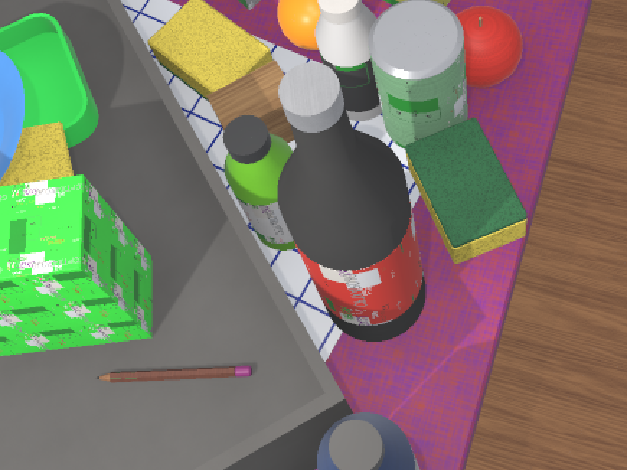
Distance between the pencil at (178, 374) and the bottle at (258, 176) please
(in millimetres) Return JSON.
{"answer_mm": 170}
Work out how far the pencil at (178, 374) is from the camera's viewpoint. (in millimetres) Return JSON.
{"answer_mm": 754}
How far does the bottle at (258, 176) lie from the point of view of this shot in millimetres? Return JSON.
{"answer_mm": 682}
I need to know which is nearer the camera, the spot at pixel (261, 10) or the spot at pixel (427, 178). Return JSON.
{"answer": "spot at pixel (427, 178)"}
Work out how far the spot at pixel (412, 340) is from the camera's viewpoint. (in millimetres) Return JSON.
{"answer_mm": 746}
